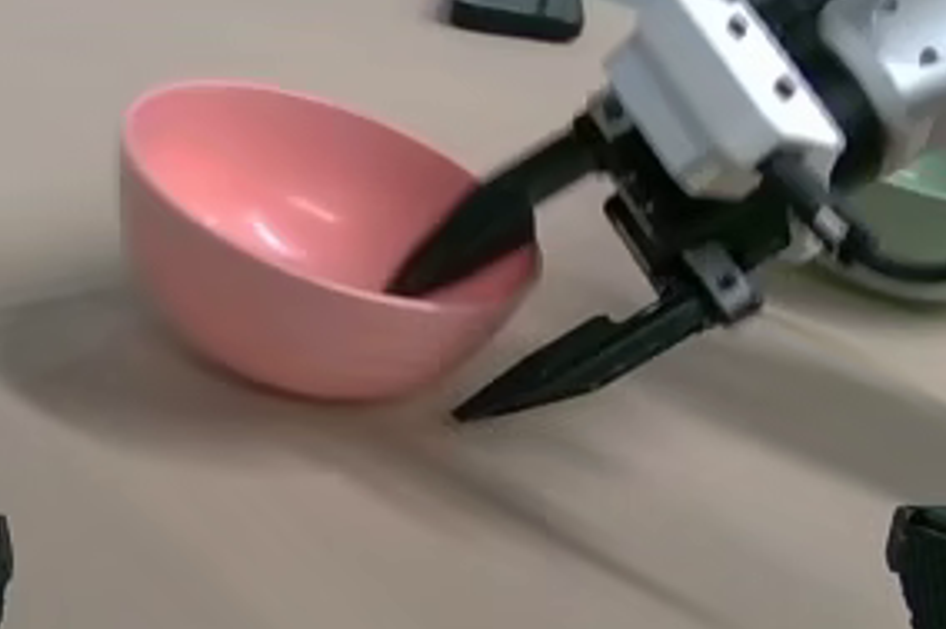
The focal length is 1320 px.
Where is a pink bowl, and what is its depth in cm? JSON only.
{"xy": [278, 204], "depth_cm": 43.3}
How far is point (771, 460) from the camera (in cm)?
38.7
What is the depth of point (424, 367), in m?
0.374
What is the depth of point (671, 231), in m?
0.357
